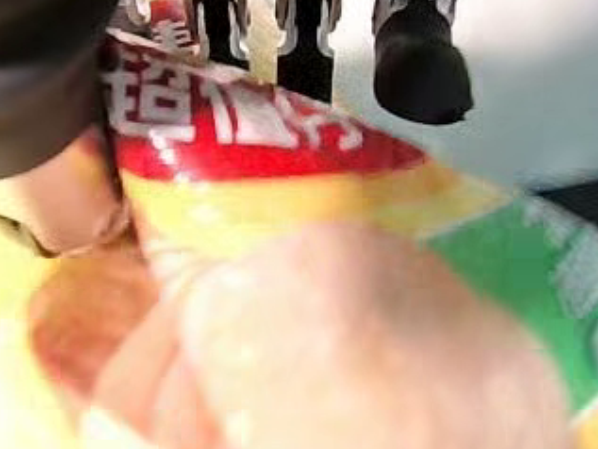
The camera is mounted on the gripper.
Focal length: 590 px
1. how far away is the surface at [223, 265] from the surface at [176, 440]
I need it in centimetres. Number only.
2.6
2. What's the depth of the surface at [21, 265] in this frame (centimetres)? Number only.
9.3
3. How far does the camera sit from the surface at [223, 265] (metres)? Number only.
0.094
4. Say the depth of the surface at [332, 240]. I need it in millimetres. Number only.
97
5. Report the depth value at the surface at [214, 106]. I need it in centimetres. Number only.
9.2
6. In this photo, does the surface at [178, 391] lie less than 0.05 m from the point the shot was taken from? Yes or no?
no
